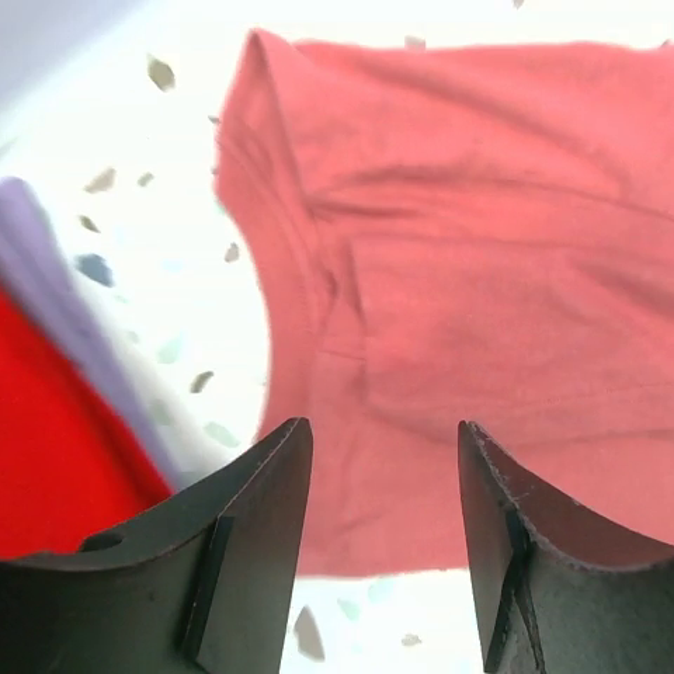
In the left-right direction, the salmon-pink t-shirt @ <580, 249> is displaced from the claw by 87 millimetres to the right.
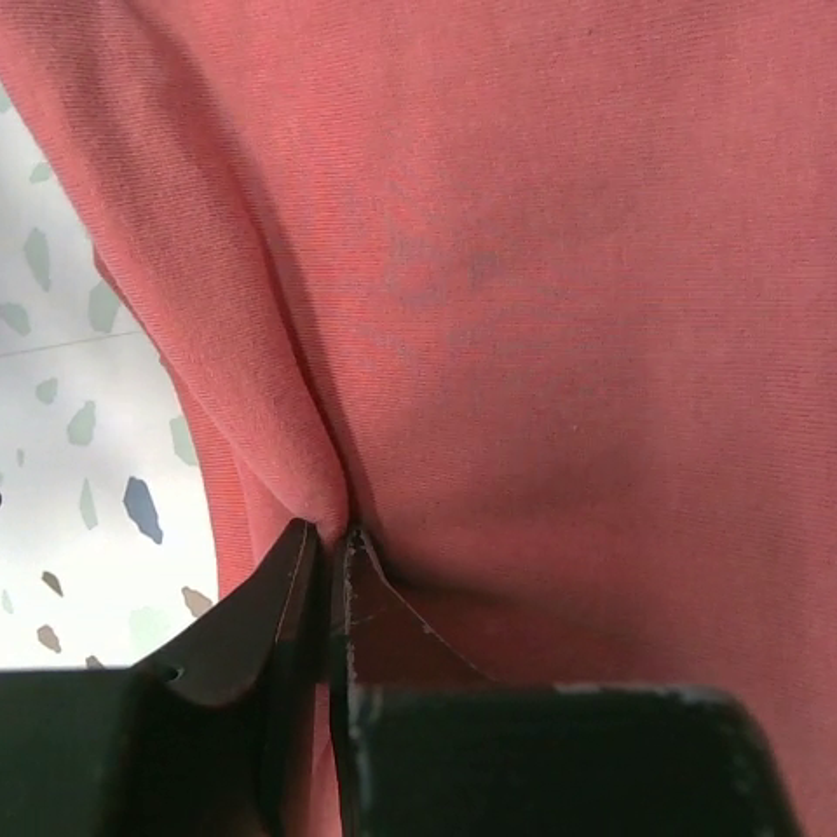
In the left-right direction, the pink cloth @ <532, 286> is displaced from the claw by 40 millimetres to the right.
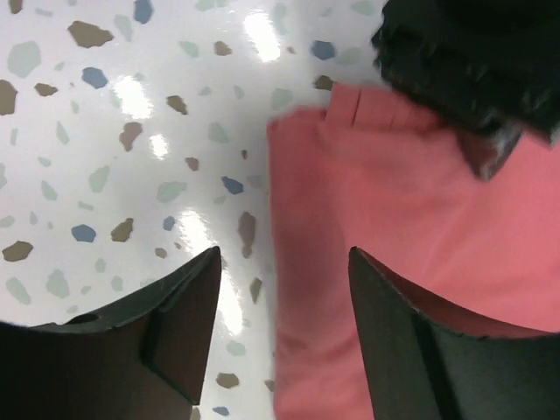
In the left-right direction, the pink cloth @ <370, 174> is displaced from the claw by 51 millimetres to the right.
